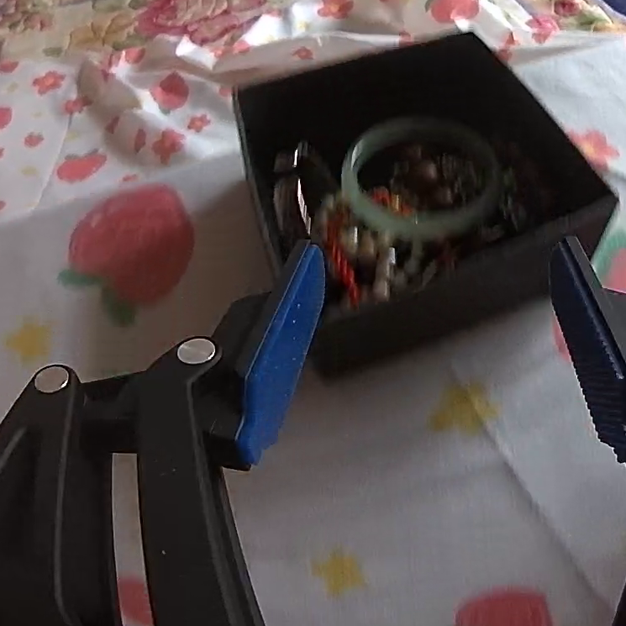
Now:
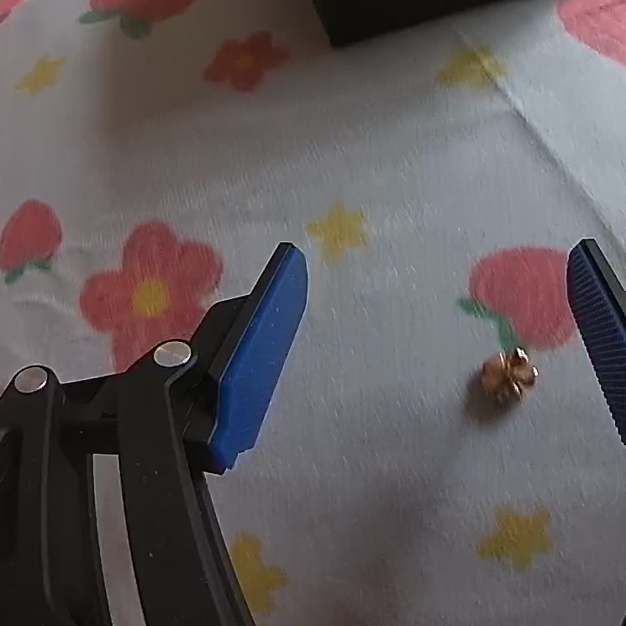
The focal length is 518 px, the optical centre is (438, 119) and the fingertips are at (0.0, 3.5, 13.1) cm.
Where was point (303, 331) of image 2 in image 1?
out of view
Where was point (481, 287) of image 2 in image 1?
[466, 623]
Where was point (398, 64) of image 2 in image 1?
[392, 401]
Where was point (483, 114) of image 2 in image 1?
[473, 465]
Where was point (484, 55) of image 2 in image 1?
[476, 393]
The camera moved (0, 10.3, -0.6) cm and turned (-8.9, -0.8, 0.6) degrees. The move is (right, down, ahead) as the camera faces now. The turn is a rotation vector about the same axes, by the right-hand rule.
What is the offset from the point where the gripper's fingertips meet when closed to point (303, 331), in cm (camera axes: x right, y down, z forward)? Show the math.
In image 1: out of view, so can't triangulate
Depth ≈ 13.6 cm
Right of the camera ≈ -3.9 cm
Down from the camera ≈ 6.1 cm
From the fingertips = (right, down, depth) - fingertips = (-3.9, 6.1, 13.6) - (0.0, 3.5, 13.1) = (-3.9, 2.6, 0.5) cm
Would the fingertips close on that exact spot? no
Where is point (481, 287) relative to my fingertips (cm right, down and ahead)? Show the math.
In image 1: (466, 623)
Lens distortion: too large to triangulate
Depth ≈ 14.5 cm
Right of the camera ≈ 1.3 cm
Down from the camera ≈ 4.9 cm
From the fingertips = (right, down, depth) - fingertips = (1.3, 4.9, 14.5) - (0.0, 3.5, 13.1) = (1.3, 1.4, 1.4) cm
Would the fingertips close on that exact spot? maybe
